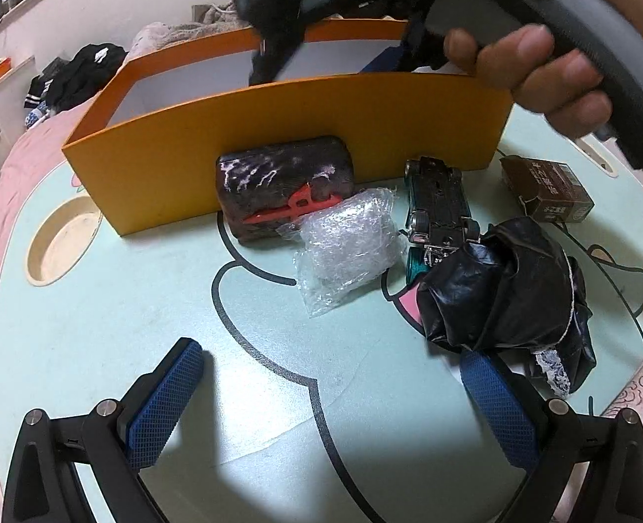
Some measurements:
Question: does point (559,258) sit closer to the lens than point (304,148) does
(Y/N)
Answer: Y

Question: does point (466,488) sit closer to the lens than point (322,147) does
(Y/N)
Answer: Y

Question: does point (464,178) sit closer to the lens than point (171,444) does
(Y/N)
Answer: N

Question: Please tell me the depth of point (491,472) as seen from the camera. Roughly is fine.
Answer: 8 centimeters

